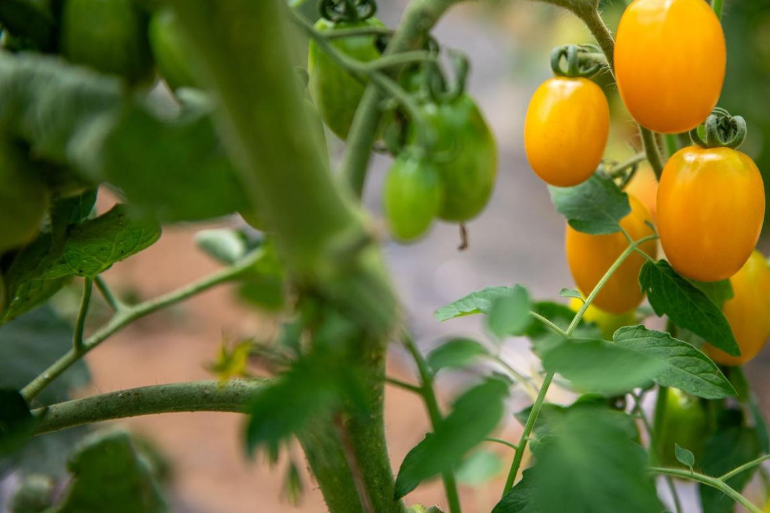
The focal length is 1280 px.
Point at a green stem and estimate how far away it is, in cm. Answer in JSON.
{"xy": [133, 316], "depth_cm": 43.8}
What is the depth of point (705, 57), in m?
0.357
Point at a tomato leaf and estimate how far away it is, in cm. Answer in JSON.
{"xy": [676, 362], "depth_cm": 36.5}
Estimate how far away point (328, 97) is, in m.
0.372
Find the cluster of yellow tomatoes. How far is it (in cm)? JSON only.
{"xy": [687, 182], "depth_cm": 37.3}
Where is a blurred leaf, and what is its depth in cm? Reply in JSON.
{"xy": [454, 434], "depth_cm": 31.2}
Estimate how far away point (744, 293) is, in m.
0.416
